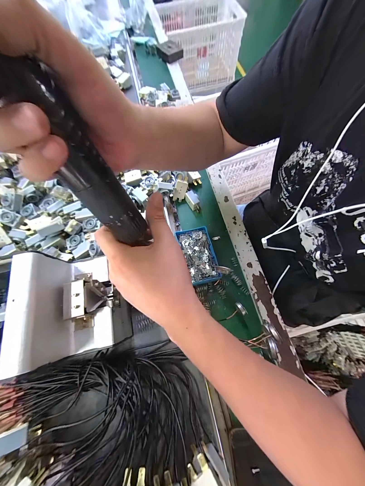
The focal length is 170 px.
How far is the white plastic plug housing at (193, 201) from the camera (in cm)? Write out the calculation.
Opposite edges: (188, 191), (198, 212)
Actual size ≈ 5.5 cm
Size in pixels = √((198 − 188)² + (212 − 191)²) = 23 px
Distance = focal length × actual size ÷ size in pixels = 170 × 5.5 ÷ 23 = 40.7 cm
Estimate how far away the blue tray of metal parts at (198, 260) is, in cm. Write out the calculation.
Opposite edges: (190, 230), (209, 283)
Actual size ≈ 11.7 cm
Size in pixels = √((209 − 190)² + (283 − 230)²) = 56 px
Distance = focal length × actual size ÷ size in pixels = 170 × 11.7 ÷ 56 = 35.5 cm
